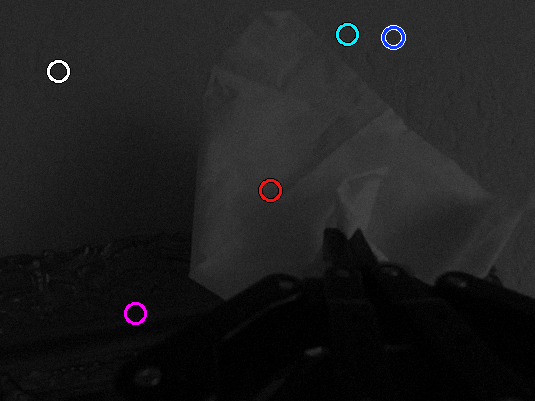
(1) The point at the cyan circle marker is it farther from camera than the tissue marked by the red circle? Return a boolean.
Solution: True
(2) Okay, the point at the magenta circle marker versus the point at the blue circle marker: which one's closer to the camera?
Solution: The point at the magenta circle marker
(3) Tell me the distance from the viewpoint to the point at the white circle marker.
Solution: About 297 mm
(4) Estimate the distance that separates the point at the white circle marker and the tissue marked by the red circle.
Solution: About 213 mm
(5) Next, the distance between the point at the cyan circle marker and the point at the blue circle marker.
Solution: About 35 mm
